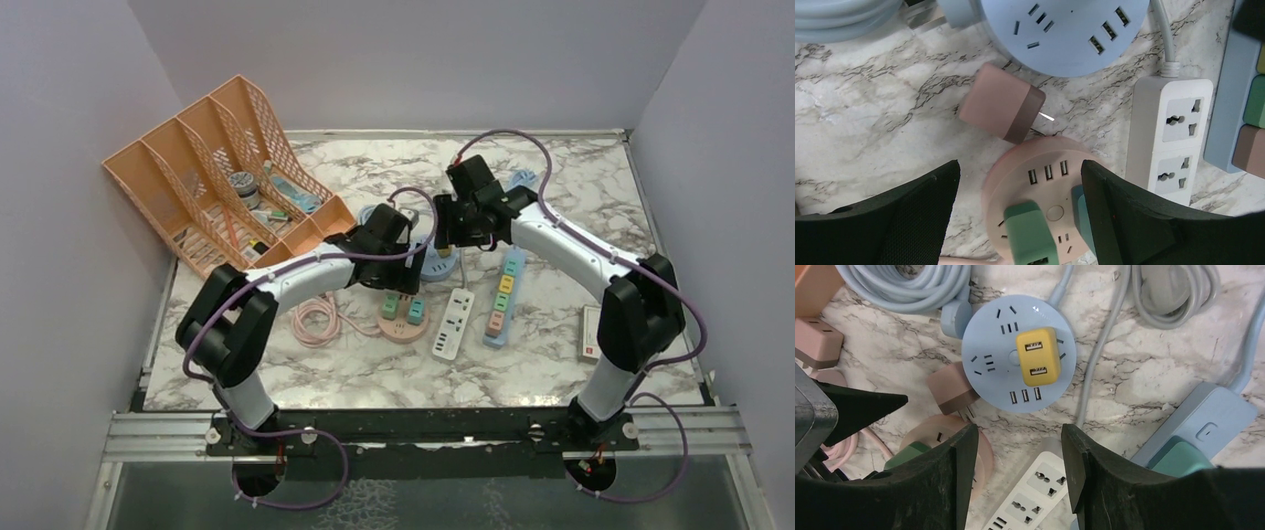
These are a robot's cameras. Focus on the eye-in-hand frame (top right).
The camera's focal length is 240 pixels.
Camera view: the blue round hub near [1066, 39] left or right of the gripper? Answer: right
Would the hand remain short of the blue round hub near [1066, 39] following a 10 centimetres forward move along its axis? Answer: no
Give the horizontal offset in the image from the fingertips to the pink hub near [1047, 179]. A rough figure will do. Write numbers in words. Answer: two centimetres to the right
